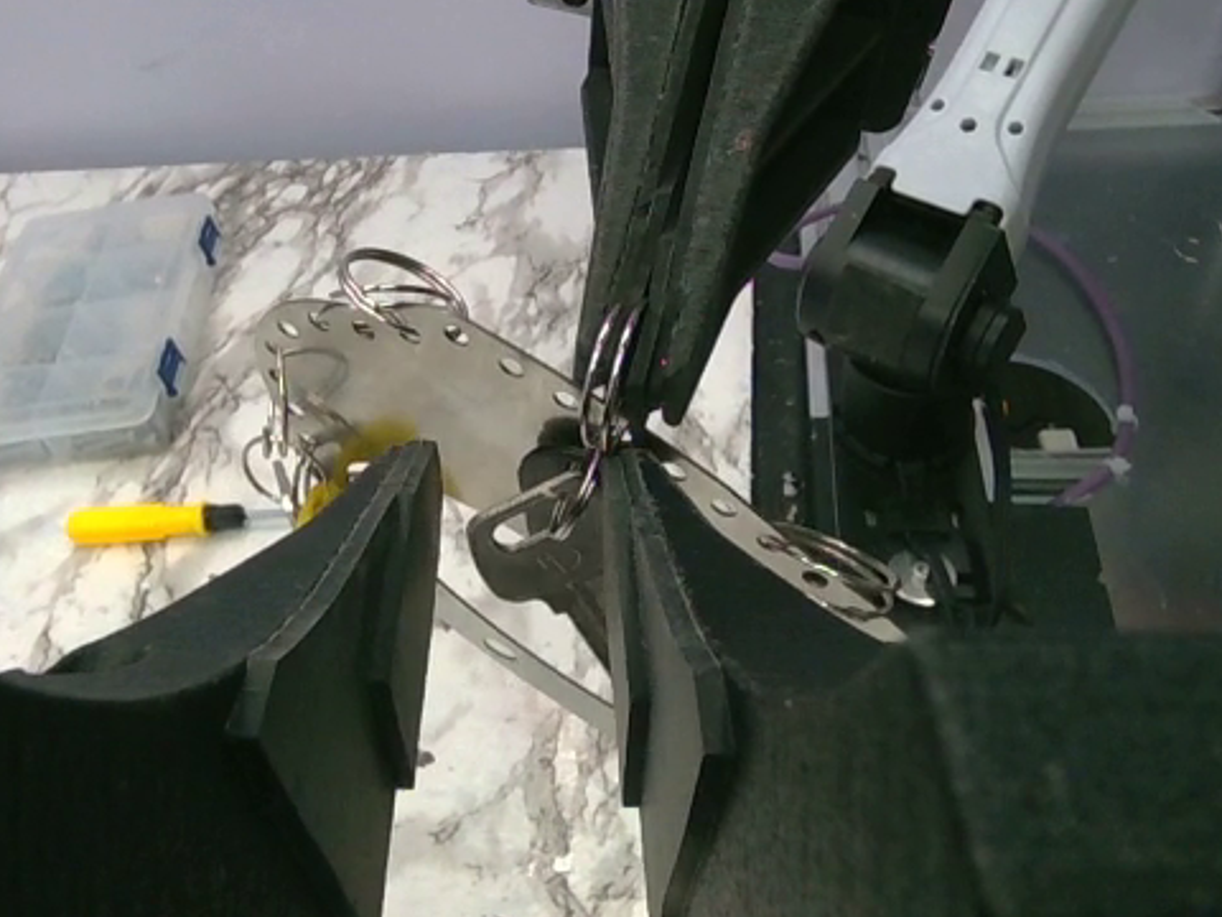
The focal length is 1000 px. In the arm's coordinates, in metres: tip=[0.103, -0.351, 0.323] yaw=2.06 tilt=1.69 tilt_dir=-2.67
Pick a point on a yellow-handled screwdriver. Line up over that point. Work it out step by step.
Yellow-handled screwdriver: pixel (126, 523)
Where the gripper would land: (525, 490)
Gap right in the picture ≈ -0.271 m
Gap up in the picture ≈ 0.228 m, ignoring height (the point only appears below the landing spot because of the viewpoint)
Picture right, in the arm's axes = (cos(yaw), sin(yaw)) = (cos(2.06), sin(2.06)) = (-0.470, 0.883)
Picture up, in the arm's axes = (-sin(yaw), cos(yaw)) = (-0.883, -0.470)
Move = gap right × picture right + gap up × picture up = -0.271 × (-0.470, 0.883) + 0.228 × (-0.883, -0.470) = (-0.074, -0.346) m
Goal = tip + move = (0.103, -0.351) + (-0.074, -0.346) = (0.029, -0.697) m
Distance to move = √((-0.074)² + (-0.346)²) = 0.354 m
Lined up before the move (within 0.02 m)? 0.354 ≥ 0.02, so no
